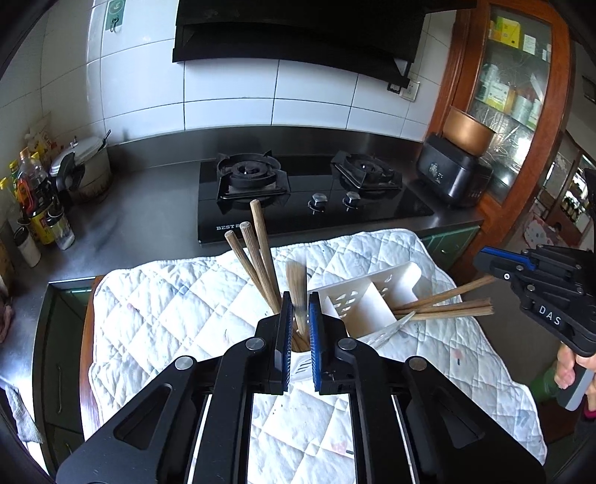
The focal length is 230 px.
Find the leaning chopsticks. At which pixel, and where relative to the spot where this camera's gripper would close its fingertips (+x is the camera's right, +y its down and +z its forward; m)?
[447,309], offset (0.143, 0.032, 0.054)

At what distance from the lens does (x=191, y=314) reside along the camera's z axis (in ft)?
1.058

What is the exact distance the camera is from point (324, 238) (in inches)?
21.19

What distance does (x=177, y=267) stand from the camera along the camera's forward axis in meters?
0.378

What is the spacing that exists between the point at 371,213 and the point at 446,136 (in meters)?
0.524

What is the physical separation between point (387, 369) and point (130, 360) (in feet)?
1.174

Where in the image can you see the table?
[86,328]

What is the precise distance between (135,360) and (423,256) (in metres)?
0.615

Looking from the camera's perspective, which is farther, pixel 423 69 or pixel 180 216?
pixel 423 69

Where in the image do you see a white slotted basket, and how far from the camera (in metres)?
(372,298), 0.263 metres

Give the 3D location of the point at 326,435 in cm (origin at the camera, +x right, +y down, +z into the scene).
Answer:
(3.4, 25.4, 21.9)

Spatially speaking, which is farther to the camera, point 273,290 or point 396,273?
point 396,273

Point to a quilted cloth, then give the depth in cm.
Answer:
(167, 298), 33.3 cm

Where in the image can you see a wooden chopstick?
(295,282)

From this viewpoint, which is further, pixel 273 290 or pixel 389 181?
pixel 389 181

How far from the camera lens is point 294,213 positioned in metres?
0.585

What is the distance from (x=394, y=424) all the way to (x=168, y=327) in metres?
0.355

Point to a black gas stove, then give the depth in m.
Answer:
(317, 194), 0.615 m

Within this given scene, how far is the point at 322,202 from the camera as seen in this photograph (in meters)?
0.603

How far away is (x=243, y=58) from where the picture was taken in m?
0.573

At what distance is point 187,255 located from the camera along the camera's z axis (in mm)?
436

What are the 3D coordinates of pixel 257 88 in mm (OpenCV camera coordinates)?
(-151, -538, 672)

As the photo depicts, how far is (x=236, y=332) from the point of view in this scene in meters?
0.316
